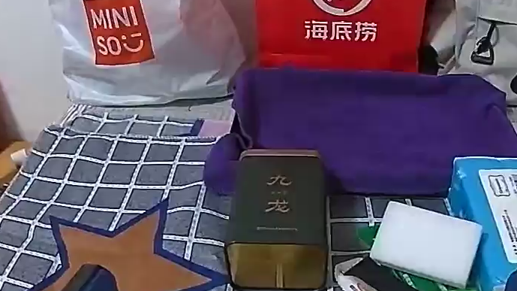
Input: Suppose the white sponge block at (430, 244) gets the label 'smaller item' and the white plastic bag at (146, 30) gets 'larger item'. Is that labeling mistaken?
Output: no
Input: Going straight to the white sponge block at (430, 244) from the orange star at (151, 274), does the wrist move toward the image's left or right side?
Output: right
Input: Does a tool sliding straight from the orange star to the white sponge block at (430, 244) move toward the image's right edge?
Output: yes
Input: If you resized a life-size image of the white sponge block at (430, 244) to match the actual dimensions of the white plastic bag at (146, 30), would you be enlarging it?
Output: yes
